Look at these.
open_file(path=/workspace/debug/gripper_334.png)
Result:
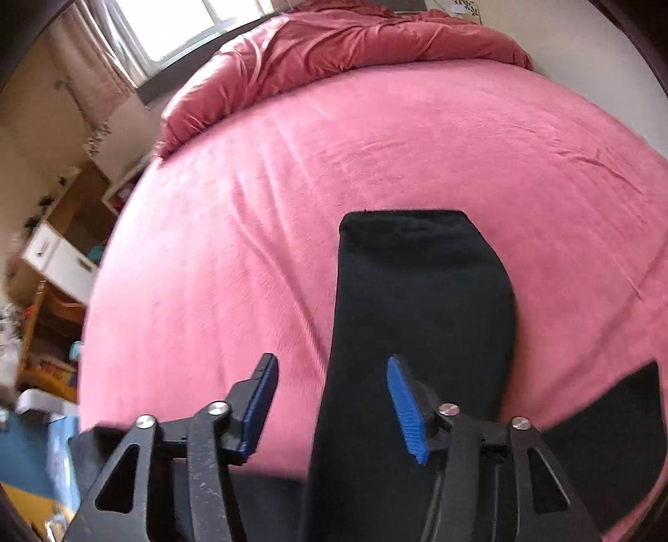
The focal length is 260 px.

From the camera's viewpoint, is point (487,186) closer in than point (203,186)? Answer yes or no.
yes
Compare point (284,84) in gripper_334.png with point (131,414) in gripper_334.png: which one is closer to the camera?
point (131,414) in gripper_334.png
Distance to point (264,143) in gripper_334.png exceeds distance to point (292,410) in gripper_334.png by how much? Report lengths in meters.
about 0.249 metres
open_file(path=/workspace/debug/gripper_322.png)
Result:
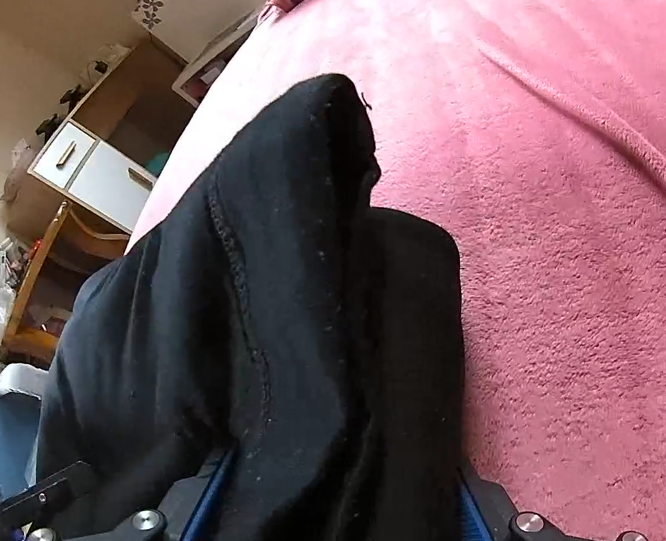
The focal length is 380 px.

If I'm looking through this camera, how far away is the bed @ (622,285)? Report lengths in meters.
about 0.093 metres
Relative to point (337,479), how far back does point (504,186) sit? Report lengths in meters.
about 0.059 metres
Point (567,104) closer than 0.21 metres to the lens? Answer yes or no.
yes
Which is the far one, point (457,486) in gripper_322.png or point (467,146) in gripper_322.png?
point (467,146) in gripper_322.png
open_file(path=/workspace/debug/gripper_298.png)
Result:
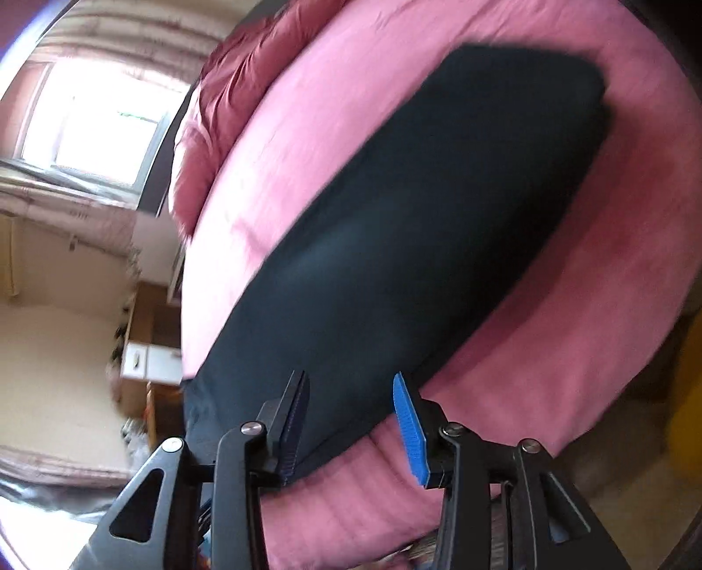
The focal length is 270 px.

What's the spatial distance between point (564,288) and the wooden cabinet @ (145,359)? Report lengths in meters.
about 1.954 metres
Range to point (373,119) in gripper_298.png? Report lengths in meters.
about 0.237 metres
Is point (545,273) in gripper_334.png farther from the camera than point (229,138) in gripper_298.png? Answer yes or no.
no
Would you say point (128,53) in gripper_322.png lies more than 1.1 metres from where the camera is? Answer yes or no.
yes
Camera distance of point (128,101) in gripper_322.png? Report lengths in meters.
about 1.577 metres
